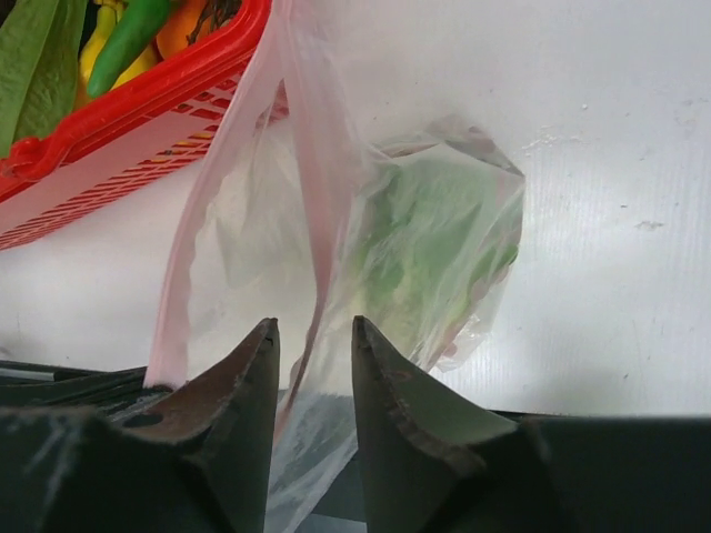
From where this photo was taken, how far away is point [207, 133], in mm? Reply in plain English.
Point [207, 133] has a depth from the camera of 361 mm.

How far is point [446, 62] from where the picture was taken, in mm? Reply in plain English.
Point [446, 62] sits 408 mm from the camera.

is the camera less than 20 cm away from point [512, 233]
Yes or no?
no

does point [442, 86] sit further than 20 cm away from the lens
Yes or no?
yes

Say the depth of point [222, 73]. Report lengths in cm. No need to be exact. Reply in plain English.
From the lens, point [222, 73] is about 21 cm away.

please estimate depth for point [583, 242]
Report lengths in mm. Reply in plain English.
Point [583, 242] is at a depth of 409 mm.

